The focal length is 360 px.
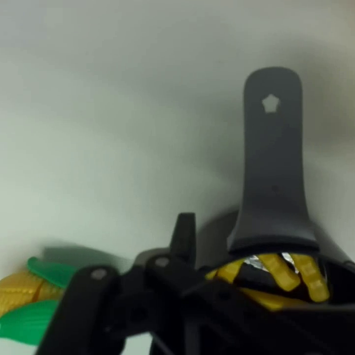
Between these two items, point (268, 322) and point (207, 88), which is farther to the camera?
point (207, 88)

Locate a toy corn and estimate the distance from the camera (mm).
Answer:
(23, 295), 220 mm

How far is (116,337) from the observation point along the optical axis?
11.1 centimetres

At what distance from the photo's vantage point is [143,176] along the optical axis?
231 millimetres

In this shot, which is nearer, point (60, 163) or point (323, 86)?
point (323, 86)

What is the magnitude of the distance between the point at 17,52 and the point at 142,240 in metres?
0.136

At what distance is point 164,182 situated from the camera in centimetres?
23.0

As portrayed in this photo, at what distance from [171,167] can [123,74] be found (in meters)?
0.062

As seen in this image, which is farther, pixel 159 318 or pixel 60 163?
pixel 60 163

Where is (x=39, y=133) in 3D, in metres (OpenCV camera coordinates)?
(-0.084, -0.027, 0.235)

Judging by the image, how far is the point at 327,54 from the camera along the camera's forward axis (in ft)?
0.663

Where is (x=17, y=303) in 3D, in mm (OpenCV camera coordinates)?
(-90, 72, 219)

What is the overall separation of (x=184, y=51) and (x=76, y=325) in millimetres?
167

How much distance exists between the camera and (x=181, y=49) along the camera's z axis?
0.213 meters

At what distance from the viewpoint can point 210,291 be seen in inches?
3.64

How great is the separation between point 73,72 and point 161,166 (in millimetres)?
76

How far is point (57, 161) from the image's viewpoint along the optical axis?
0.777 ft

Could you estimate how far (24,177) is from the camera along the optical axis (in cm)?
24.2
